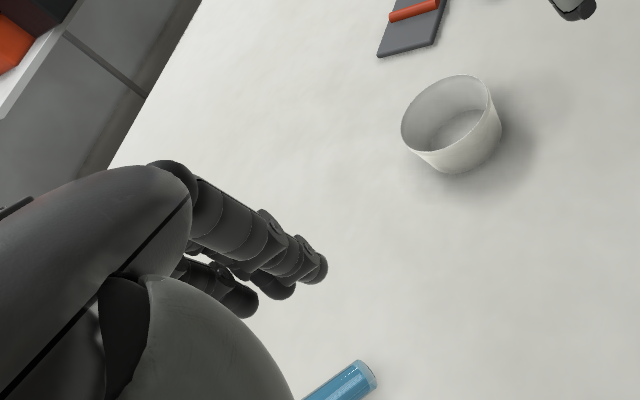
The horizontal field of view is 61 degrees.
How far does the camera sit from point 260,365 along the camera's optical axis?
3.23 inches

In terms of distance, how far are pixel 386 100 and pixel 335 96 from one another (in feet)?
0.338

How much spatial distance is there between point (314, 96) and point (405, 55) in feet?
0.513

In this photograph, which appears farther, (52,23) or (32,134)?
(32,134)

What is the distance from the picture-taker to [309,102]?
2.677ft

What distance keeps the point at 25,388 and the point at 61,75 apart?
12.720 ft

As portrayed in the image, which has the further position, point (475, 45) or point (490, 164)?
point (475, 45)

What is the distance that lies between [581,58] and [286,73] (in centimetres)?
48.9

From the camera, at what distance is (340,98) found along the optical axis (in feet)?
2.528

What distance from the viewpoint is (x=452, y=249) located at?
0.521 meters

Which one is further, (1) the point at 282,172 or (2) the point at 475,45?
(1) the point at 282,172

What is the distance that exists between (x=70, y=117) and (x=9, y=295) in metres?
3.834

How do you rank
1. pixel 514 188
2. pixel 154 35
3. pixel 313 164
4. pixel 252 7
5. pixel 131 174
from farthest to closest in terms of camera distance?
pixel 154 35
pixel 252 7
pixel 313 164
pixel 514 188
pixel 131 174

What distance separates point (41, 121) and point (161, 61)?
85.1 cm

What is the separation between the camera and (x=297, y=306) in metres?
0.609

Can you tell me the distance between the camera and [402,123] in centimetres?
58.2

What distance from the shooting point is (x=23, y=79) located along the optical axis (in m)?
2.197

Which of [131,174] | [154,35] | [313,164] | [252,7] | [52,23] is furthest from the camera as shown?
[154,35]

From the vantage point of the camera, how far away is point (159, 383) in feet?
0.234

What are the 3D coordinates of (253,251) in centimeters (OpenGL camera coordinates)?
(-1.8, -1.4, -14.3)

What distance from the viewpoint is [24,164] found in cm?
329.8

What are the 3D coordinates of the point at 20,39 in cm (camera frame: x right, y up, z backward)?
(-130.0, 69.7, -234.7)

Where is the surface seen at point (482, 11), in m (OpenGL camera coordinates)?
(0.203, 0.236, -0.677)
